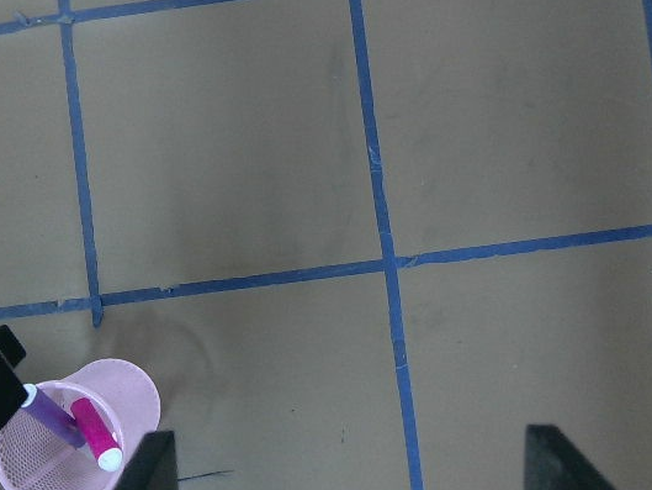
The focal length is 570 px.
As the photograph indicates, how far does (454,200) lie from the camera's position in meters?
0.47

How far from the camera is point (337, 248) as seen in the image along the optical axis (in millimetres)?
473

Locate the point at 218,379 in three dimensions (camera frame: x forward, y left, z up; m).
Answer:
(0.474, 0.089, -0.111)

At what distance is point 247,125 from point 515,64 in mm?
226

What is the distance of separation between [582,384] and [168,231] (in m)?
0.36

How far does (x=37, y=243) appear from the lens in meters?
0.47

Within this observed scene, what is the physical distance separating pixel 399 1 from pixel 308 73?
9.5 centimetres

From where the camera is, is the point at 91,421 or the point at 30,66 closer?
the point at 91,421

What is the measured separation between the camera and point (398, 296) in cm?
47.4

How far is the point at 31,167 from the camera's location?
0.47 meters

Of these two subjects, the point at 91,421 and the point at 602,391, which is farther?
the point at 602,391

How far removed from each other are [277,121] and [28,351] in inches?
11.15

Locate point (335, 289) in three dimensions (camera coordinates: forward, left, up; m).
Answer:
(0.474, -0.008, -0.037)

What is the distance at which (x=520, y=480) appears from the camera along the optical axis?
1.592 ft

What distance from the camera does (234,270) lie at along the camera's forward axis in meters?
0.47

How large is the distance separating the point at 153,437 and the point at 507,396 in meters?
0.39

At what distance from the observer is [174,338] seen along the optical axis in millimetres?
473

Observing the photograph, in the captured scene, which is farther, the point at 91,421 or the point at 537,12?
the point at 537,12

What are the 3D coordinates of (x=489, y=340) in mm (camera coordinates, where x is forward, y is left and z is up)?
(475, -133, -77)

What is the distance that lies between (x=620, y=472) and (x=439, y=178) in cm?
28.0

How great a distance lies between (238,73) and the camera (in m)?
0.47
